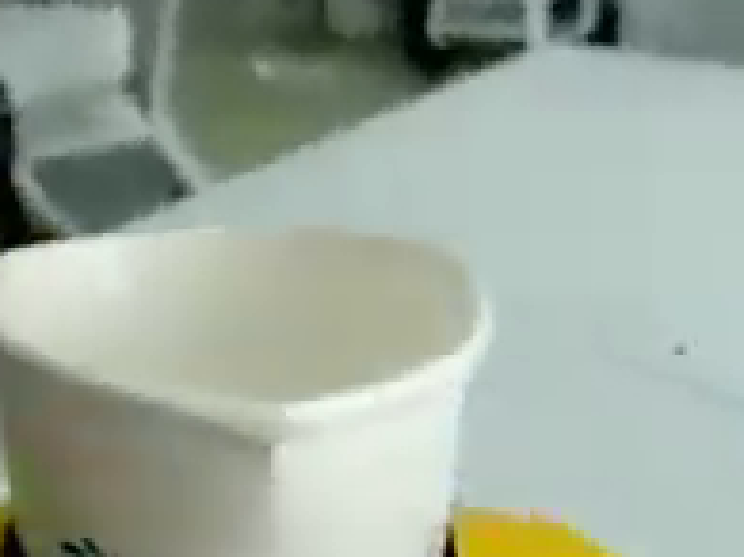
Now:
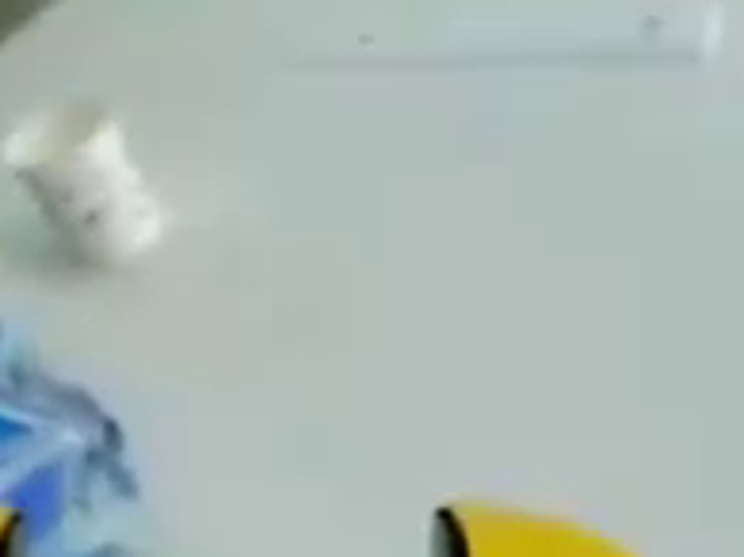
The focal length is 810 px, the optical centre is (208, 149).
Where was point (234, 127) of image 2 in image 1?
[518, 401]
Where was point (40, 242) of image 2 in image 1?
hidden
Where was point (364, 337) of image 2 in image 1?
out of view
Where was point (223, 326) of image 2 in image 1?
out of view
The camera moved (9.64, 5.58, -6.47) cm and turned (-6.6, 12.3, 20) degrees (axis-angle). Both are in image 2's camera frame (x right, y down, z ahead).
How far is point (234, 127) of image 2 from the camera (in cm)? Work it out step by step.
Same point in image 1: (518, 401)
Lens distortion: too large to triangulate
Depth by eye ~ 53.2 cm
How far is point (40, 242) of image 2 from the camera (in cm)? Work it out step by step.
Same point in image 1: hidden, so can't triangulate
Depth by eye ~ 51.5 cm
